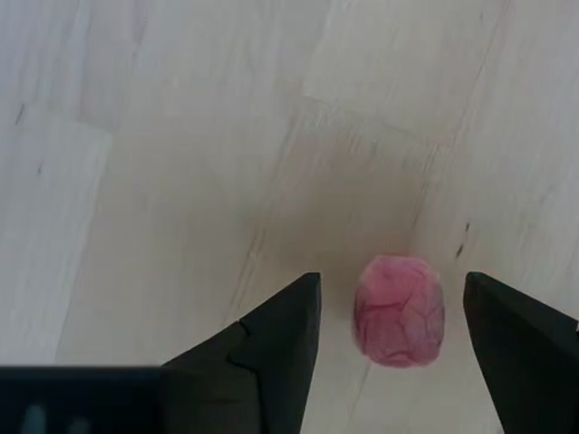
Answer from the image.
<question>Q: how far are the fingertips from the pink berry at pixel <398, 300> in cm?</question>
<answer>about 0.8cm</answer>
